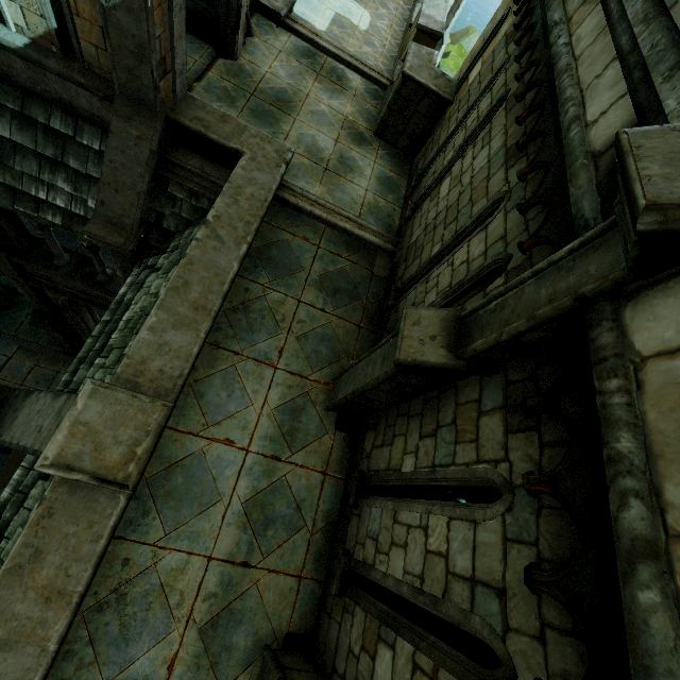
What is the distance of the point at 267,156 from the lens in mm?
6004

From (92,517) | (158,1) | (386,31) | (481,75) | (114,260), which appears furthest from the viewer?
(386,31)

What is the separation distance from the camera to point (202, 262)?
189 inches

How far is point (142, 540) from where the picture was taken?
13.1ft

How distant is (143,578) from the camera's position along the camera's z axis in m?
3.87

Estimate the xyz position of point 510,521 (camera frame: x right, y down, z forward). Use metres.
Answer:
(1.16, 1.24, 2.32)

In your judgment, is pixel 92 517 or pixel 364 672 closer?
pixel 364 672

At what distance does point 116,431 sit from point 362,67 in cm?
1034

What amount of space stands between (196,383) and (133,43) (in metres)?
4.65

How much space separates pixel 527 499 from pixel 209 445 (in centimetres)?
383

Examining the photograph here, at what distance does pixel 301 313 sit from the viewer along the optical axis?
5.88 m

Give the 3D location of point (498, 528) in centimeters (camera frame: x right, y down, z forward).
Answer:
(112, 133, 239)

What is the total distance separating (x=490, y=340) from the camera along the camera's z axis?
108 inches

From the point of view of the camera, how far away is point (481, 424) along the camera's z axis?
9.61 ft

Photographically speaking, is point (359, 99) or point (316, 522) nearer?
point (316, 522)

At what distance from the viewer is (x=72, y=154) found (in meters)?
6.01

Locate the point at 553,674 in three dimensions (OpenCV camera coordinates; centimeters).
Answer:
(111, 174, 177)

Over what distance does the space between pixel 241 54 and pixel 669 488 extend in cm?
1005

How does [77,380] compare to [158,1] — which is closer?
[158,1]

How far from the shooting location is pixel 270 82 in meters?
7.66

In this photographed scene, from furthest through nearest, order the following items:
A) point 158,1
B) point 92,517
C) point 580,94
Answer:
point 158,1 > point 92,517 > point 580,94

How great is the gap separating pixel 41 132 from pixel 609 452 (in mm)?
8717

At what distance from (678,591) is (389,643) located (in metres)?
2.53
